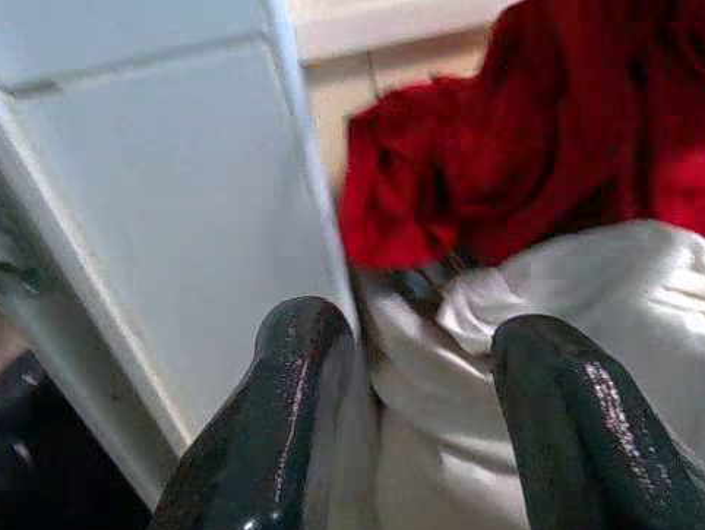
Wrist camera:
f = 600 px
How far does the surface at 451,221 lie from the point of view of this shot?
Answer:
About 387 mm
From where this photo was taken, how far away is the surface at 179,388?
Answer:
About 399 mm
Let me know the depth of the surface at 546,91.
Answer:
About 358 mm
